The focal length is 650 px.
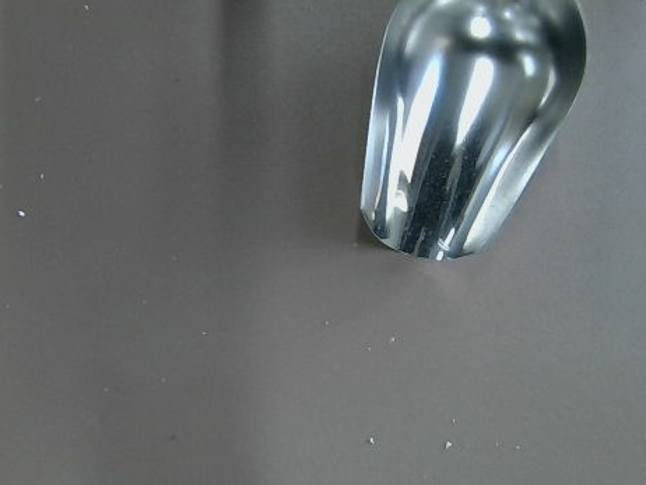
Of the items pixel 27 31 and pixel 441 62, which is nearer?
pixel 441 62

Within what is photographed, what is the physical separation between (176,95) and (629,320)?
269mm

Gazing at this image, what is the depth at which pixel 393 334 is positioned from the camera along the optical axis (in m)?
0.345

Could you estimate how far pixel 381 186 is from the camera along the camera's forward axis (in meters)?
0.330

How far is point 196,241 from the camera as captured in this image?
0.345m

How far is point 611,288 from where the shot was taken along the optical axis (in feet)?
1.145

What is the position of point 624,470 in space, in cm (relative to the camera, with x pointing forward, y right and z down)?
(34.4, 15.8, 12.0)

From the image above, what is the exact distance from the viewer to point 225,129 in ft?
1.146

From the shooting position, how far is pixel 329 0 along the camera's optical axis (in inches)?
13.96

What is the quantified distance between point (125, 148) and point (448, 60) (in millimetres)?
174

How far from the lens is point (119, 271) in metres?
0.343

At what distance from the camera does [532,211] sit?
350 millimetres

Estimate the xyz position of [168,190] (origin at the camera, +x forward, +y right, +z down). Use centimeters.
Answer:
(34.7, -8.4, -2.8)

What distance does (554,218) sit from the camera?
35.0 cm

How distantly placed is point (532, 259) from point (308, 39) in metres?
0.167

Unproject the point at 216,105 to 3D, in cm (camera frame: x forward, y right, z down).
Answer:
(35.0, -5.8, -7.4)

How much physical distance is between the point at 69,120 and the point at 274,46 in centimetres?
11.9

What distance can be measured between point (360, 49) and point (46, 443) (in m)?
0.271

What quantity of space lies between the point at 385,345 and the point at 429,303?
33 mm

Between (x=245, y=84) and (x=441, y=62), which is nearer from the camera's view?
(x=441, y=62)
